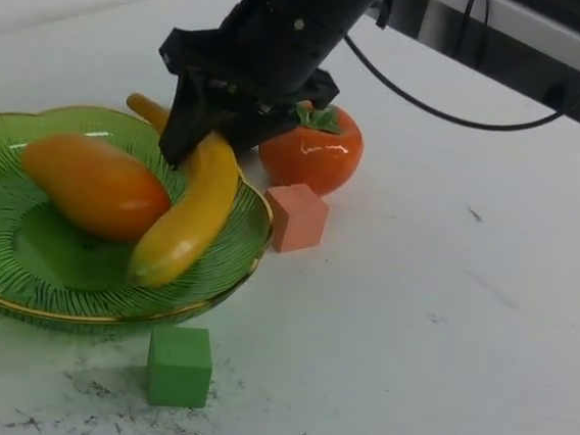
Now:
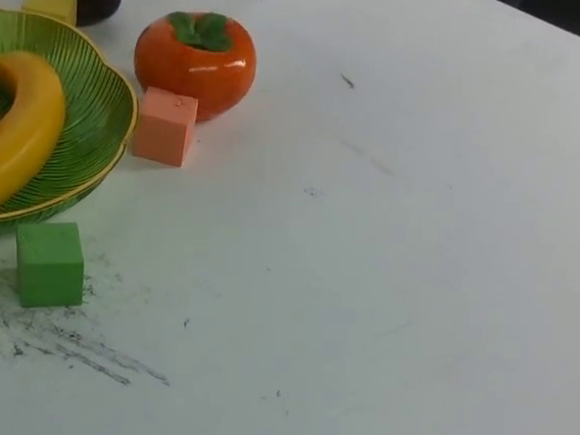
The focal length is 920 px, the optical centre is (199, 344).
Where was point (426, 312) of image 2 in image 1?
out of view
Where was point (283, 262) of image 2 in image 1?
[403, 386]
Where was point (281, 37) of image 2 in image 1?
[408, 168]
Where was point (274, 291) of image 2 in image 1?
[392, 413]
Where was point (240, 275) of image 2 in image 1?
[360, 394]
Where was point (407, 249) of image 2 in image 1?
[530, 385]
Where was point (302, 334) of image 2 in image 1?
out of view
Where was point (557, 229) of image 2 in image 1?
out of view
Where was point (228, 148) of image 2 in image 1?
[355, 270]
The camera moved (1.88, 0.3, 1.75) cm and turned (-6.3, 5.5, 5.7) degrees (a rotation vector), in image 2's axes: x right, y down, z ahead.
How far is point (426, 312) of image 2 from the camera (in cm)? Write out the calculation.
Match in image 1: out of view, so can't triangulate
Depth by eye ≈ 56.6 cm
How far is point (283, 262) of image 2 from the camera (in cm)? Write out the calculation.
Match in image 1: (403, 386)
Lens distortion: small
Without the rotation = (403, 386) rotated by (6.3, -5.5, -5.7) degrees = (310, 269)
Disparity in x = 310 - 283 = 27 px
Pixels from centre = 310 - 199 = 111 px
Depth = (focal length · move right - pixels from centre · move ahead) / disparity = (920 · 1.88 - 111 · 1.75) / 27 = (1729.6 - 194.25) / 27 = 1535.35 / 27 = 56.9 cm
